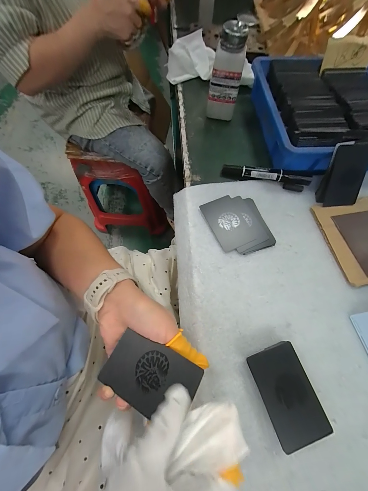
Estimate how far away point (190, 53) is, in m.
0.412
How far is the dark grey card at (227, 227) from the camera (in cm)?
30.7
